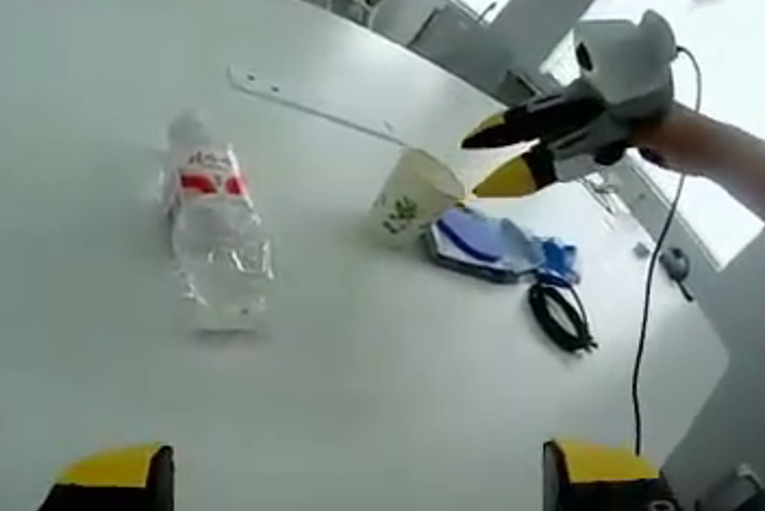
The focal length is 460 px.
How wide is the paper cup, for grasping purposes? 5.7 centimetres.
